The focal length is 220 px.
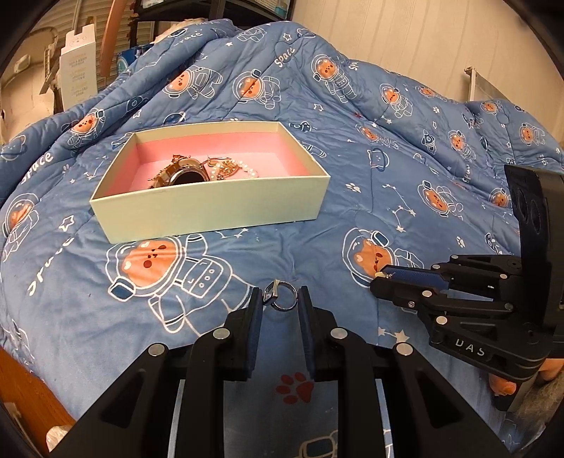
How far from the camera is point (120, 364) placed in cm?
8.6

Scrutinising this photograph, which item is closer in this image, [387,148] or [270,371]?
[270,371]

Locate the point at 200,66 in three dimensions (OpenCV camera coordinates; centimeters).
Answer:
(-15.7, -32.8, 29.7)

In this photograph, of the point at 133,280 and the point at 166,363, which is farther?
the point at 133,280

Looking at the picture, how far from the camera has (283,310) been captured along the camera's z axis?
0.465ft

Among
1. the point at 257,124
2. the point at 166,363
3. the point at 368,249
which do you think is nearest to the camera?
the point at 166,363

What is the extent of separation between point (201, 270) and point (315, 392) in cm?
11.3

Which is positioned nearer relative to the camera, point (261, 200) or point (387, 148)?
point (261, 200)

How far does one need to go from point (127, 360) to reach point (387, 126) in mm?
641

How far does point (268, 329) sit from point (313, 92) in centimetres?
50.9

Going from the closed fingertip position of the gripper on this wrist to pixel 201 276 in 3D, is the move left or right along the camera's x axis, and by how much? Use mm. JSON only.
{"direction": "left", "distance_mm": 57}

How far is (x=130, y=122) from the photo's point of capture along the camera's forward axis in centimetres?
29.2

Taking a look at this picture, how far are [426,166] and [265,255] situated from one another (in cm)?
40.1

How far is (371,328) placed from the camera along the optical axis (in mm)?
142

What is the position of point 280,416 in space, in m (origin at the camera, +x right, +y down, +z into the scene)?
(-0.001, 0.099, 0.089)

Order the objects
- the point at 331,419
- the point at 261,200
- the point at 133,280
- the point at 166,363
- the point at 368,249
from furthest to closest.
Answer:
the point at 368,249, the point at 261,200, the point at 133,280, the point at 331,419, the point at 166,363

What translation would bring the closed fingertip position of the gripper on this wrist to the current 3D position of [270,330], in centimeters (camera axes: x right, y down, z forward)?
(-0.7, 2.5, -0.1)

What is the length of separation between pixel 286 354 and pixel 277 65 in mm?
504

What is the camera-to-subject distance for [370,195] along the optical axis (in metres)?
0.272

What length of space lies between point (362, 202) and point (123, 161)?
0.941 feet

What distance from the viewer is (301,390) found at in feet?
0.335

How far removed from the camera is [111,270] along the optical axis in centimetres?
12.8

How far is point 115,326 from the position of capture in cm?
10.2

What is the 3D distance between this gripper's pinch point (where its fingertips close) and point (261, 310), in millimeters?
20

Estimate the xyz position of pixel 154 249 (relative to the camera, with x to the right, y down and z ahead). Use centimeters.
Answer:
(-9.9, 1.0, 14.8)

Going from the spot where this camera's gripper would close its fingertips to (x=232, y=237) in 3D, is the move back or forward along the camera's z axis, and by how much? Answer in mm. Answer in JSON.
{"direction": "forward", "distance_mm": 44}

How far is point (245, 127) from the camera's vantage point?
25.9 centimetres
